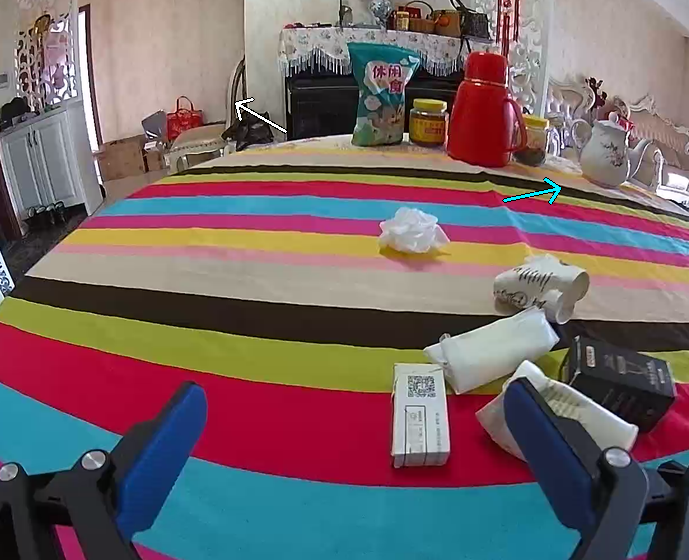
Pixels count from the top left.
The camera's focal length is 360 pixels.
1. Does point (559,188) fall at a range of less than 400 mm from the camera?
No.
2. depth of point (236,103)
About 2416 mm.
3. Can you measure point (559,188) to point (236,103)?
About 2504 mm.
